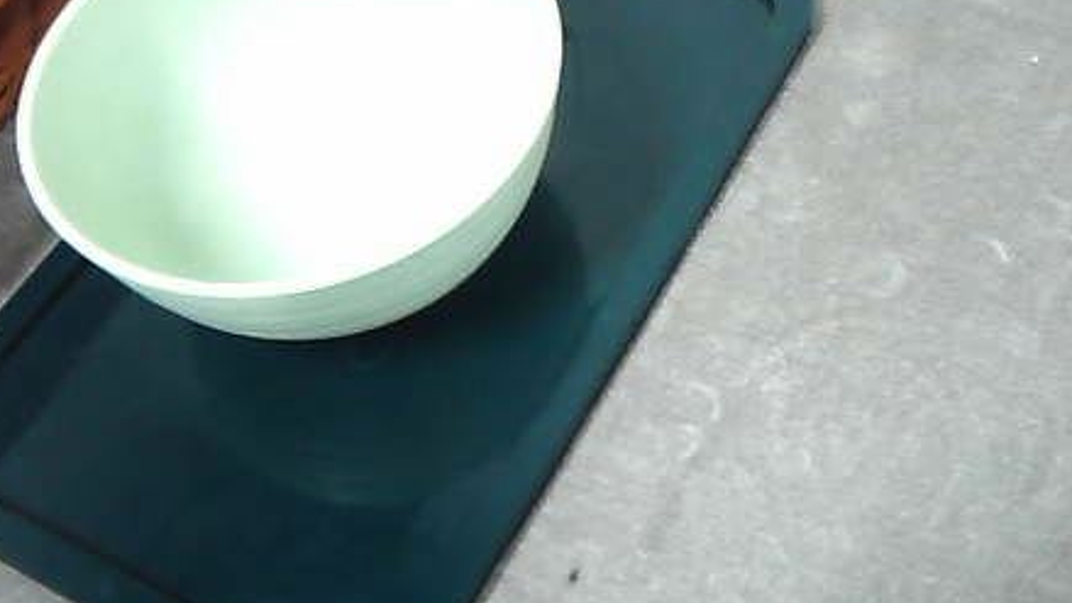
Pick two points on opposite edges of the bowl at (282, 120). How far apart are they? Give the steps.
Actual span ≈ 13.2 cm
Edge pixels: (18, 108), (553, 108)
Span in the image = 553 − 18 = 535 px
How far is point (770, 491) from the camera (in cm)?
27.4
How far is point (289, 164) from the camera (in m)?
0.321
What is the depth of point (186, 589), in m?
0.273
